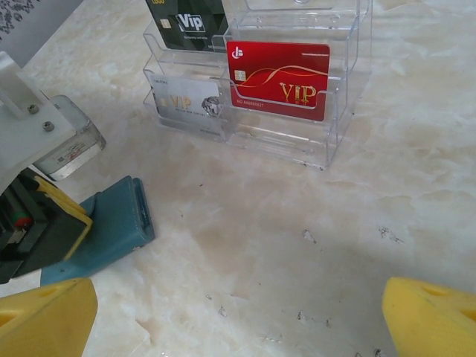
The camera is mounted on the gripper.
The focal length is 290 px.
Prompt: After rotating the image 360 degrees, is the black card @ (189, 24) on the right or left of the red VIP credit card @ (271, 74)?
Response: Left.

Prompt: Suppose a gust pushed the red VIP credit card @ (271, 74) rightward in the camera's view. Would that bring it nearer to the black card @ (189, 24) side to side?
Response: No.

